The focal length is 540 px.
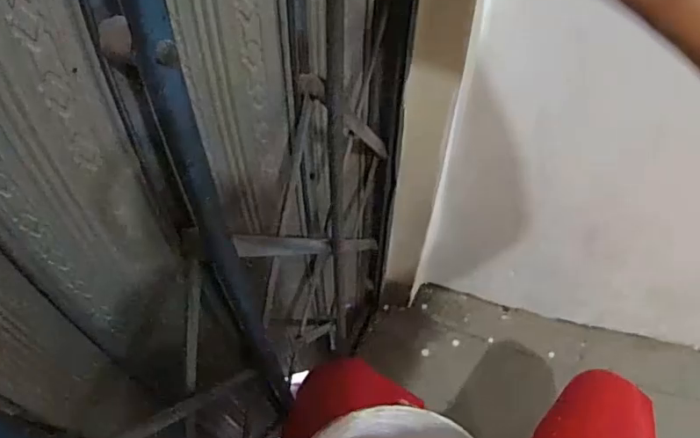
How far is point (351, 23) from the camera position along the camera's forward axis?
0.510 meters

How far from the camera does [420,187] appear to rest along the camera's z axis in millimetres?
721

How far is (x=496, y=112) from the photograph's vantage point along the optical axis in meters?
0.649

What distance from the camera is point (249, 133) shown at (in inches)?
17.41

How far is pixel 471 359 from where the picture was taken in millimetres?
983

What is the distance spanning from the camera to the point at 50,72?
0.207 meters
